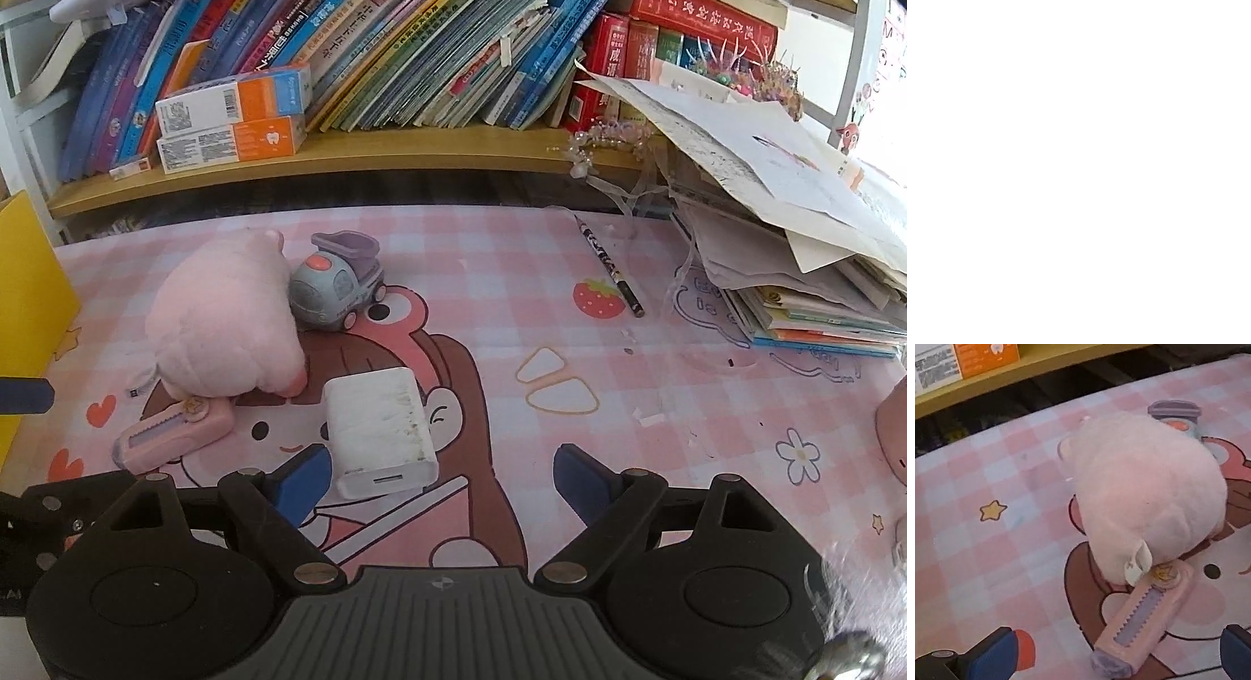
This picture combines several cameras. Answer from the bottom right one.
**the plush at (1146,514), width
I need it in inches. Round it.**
Approximately 3 in.

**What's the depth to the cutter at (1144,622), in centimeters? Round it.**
Roughly 19 cm from the viewpoint.

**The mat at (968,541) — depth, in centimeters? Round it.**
I'd say 25 cm.

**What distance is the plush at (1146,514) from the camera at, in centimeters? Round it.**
18 cm.

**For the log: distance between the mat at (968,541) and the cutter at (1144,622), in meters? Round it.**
0.13 m

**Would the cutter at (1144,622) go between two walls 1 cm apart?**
No

